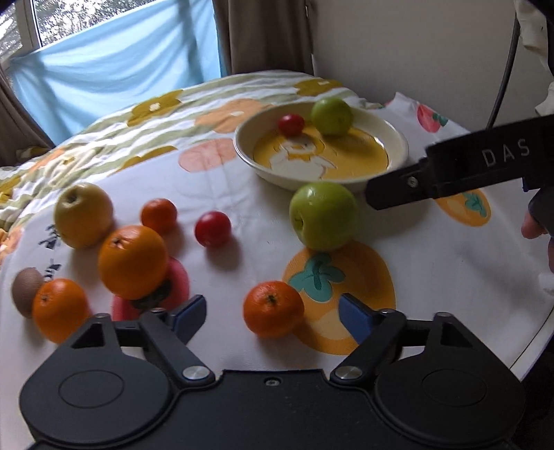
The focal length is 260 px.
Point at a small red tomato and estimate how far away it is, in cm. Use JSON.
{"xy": [212, 230], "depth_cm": 20.8}
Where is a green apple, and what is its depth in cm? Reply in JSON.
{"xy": [324, 213], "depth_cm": 18.2}
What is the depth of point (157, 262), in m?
0.182
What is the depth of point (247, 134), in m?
0.298
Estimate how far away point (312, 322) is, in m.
0.173
